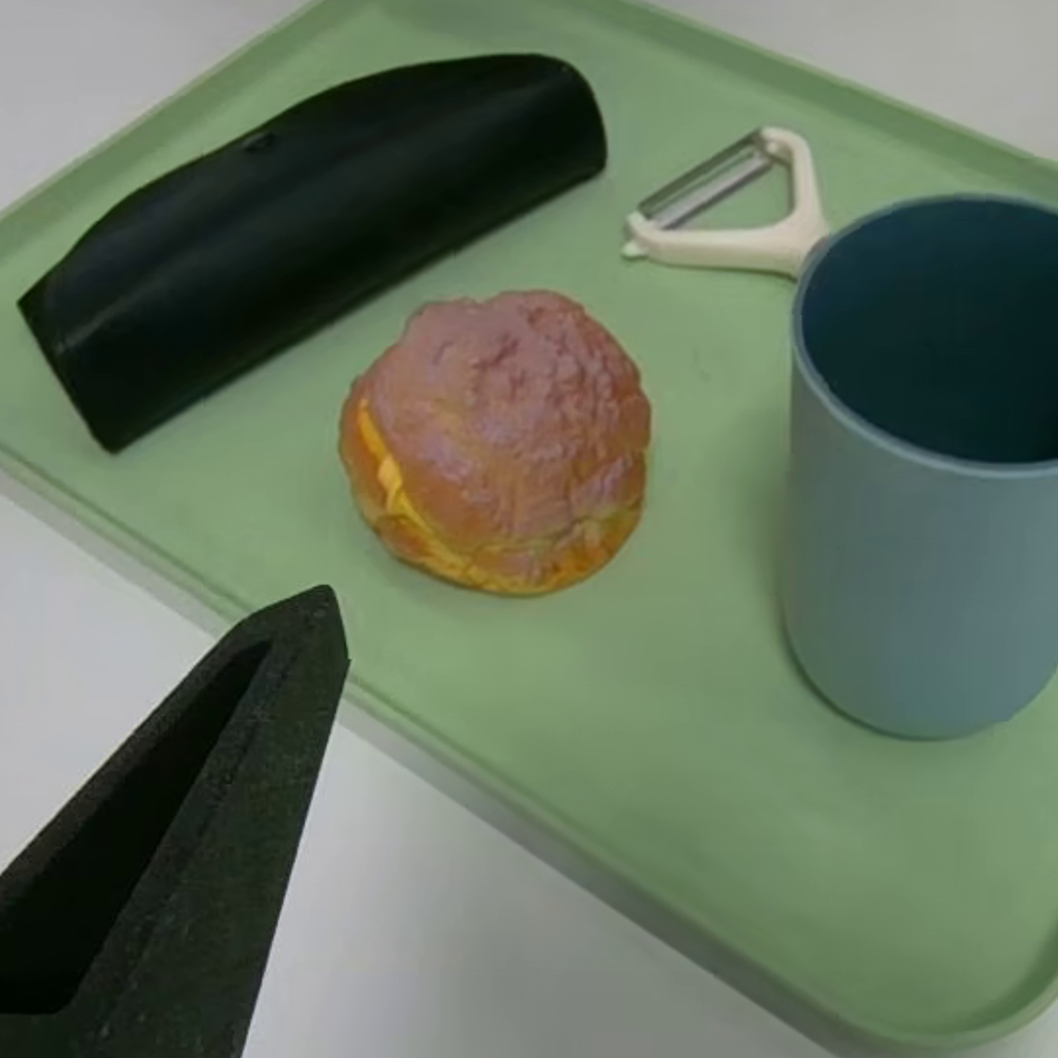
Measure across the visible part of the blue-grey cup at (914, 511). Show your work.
Physical size ≈ 11.4 cm
Edges: (833, 704), (1044, 207)
Apparent size = √((1044 - 833)² + (704 - 207)²) = 540 px
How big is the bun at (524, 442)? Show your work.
Physical size ≈ 7.5 cm
Edges: (339, 442), (648, 442)
Apparent size = 648 - 339 = 309 px
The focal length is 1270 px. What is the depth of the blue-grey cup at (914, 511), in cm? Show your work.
Depth = focal length · physical size / apparent size = 1270 · 11.4 / 540 = 26.8 cm
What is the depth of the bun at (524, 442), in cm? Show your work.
Depth = focal length · physical size / apparent size = 1270 · 7.5 / 309 = 30.8 cm
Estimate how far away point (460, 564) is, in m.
0.31
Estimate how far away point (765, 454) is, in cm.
34.8
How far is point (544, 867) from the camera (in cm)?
28.9
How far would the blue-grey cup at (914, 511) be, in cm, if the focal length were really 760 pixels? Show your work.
Depth = focal length · physical size / apparent size = 760 · 11.4 / 540 = 16.0 cm
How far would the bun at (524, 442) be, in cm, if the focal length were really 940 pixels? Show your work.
Depth = focal length · physical size / apparent size = 940 · 7.5 / 309 = 22.8 cm
